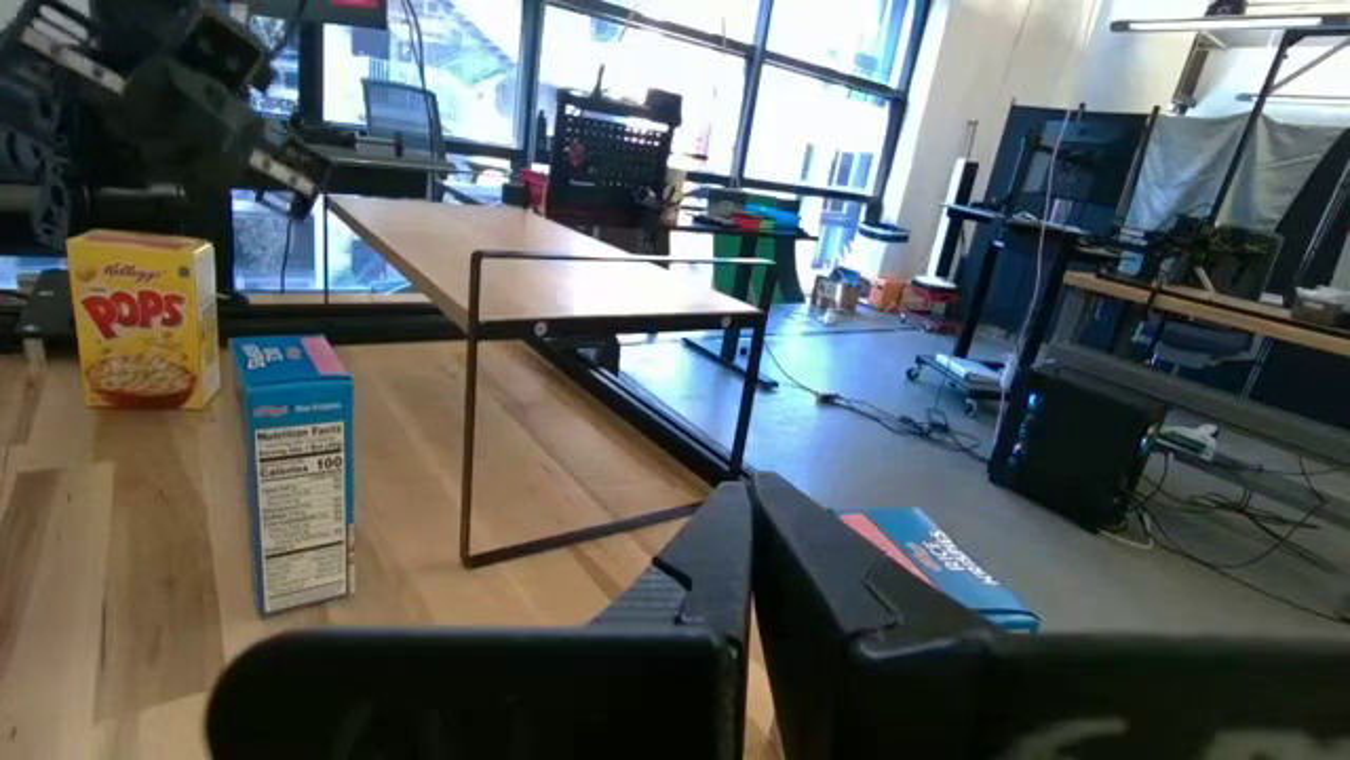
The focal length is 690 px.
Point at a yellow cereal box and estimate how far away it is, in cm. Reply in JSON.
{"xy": [142, 275], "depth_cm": 46.6}
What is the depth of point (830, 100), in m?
4.640
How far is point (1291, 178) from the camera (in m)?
3.584
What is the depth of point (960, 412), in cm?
353.7
